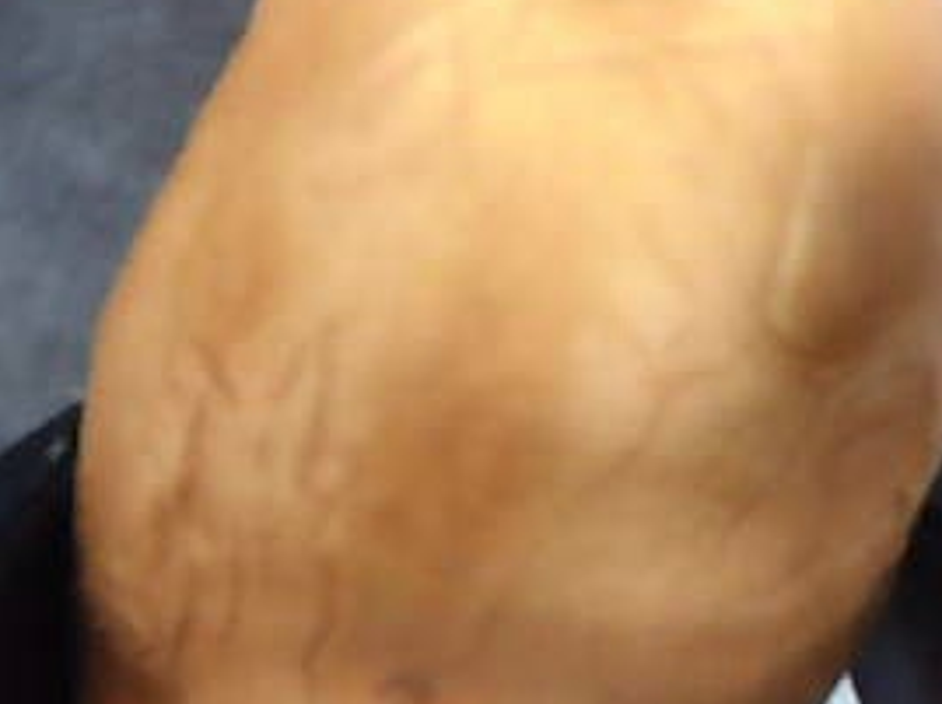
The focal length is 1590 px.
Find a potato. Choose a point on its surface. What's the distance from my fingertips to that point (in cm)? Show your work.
Where the fingertips would meet: pixel (466, 442), depth ~ 13.3 cm
Potato: pixel (527, 330), depth ~ 8.4 cm
Forward = object depth - fingertip depth = 8.4 - 13.3 = -4.9 cm
Right of the fingertips ~ 0.3 cm
Down from the fingertips ~ -1.6 cm
Total distance = sqrt(forward**2 + right**2 + down**2) = sqrt((-4.9)**2 + 0.3**2 + (-1.6)**2) = 5.2 cm
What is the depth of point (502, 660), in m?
0.09
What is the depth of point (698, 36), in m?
0.09
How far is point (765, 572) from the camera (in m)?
0.09
